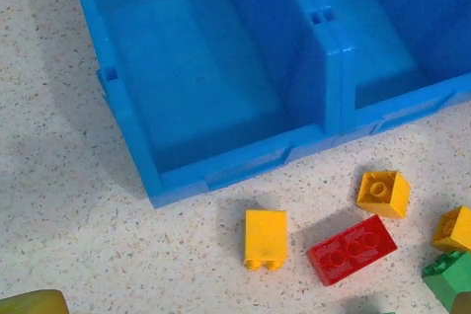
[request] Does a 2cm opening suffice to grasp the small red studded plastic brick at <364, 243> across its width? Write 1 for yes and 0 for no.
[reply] 0
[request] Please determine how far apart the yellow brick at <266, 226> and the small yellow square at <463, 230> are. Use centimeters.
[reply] 15.9cm
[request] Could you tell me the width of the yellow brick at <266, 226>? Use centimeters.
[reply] 3.1cm
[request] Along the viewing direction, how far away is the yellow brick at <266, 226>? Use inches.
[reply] 11.5in
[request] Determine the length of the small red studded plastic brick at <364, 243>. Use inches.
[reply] 2.6in
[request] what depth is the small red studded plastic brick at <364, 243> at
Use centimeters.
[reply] 30.3cm
